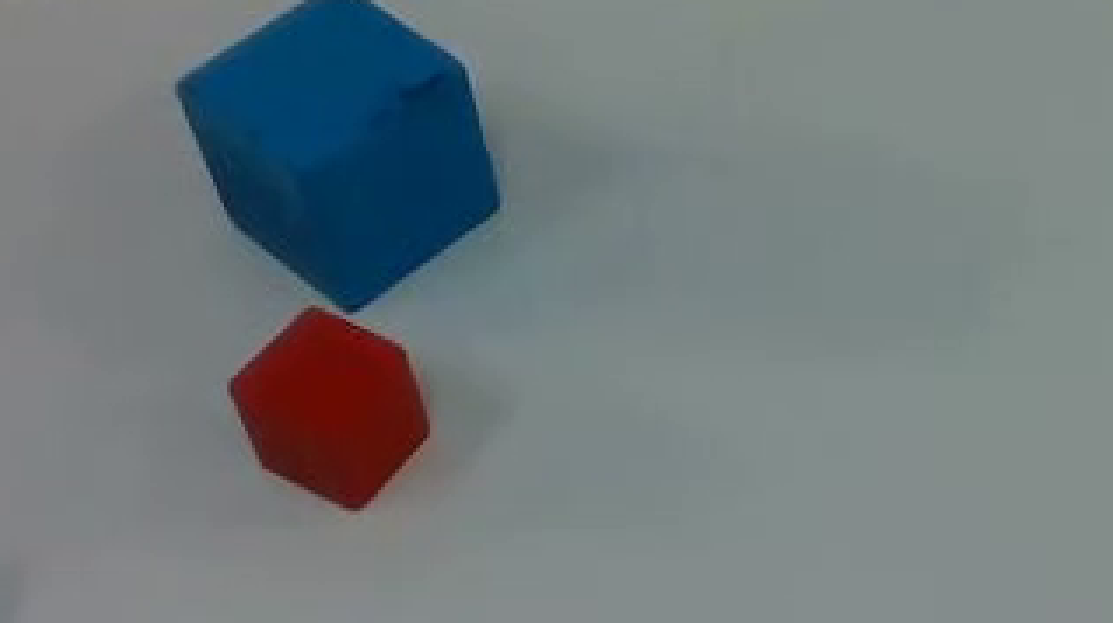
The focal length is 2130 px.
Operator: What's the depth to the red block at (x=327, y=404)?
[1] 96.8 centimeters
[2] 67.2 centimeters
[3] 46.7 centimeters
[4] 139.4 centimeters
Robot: 3
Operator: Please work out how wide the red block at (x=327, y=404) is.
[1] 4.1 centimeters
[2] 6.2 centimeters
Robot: 1
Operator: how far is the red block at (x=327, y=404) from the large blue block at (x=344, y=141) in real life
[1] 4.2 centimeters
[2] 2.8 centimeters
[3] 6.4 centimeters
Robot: 3
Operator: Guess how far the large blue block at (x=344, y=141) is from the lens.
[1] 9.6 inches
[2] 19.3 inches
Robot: 2
